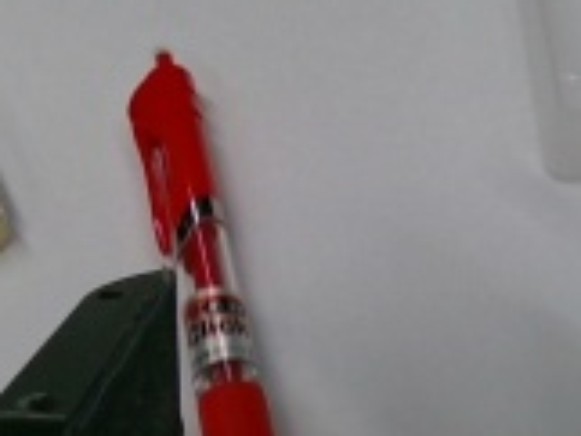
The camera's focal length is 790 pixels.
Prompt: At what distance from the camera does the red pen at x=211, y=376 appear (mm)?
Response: 135

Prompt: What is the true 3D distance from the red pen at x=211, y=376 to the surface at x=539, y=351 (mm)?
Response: 58

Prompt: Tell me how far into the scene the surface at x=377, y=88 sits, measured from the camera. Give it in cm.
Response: 18.7

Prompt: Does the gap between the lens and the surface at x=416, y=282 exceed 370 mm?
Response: no

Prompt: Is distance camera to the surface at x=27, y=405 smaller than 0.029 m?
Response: no

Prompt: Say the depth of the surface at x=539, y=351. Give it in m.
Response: 0.138

